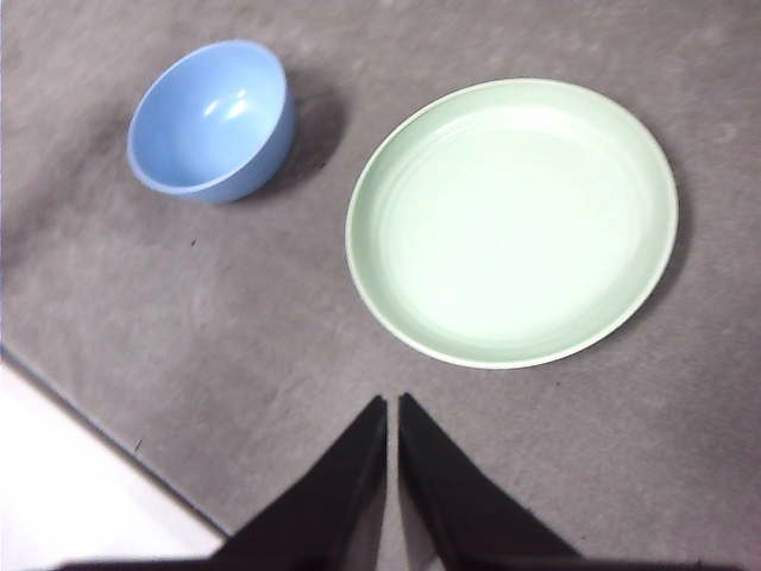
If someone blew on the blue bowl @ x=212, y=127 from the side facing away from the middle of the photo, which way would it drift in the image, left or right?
right
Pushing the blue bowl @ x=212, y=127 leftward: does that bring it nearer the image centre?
no
